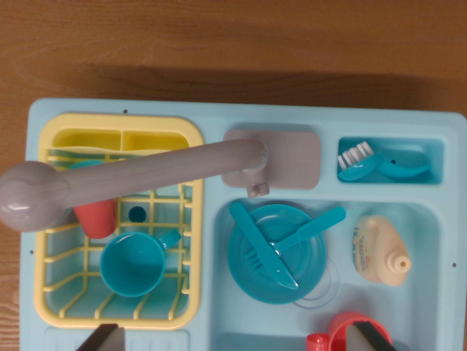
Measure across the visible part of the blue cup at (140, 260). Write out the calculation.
Real size ≈ 5.8 cm
Endpoints: (139, 232), (142, 295)
Apparent size = √((142 - 139)² + (295 - 232)²) = 63 px
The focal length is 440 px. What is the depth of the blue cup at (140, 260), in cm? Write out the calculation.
Depth = focal length · real size / apparent size = 440 · 5.8 / 63 = 40.5 cm
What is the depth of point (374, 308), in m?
0.452
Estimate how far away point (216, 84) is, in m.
0.486
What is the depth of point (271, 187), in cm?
37.7
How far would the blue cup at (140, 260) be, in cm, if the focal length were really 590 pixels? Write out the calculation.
Depth = focal length · real size / apparent size = 590 · 5.8 / 63 = 54.3 cm
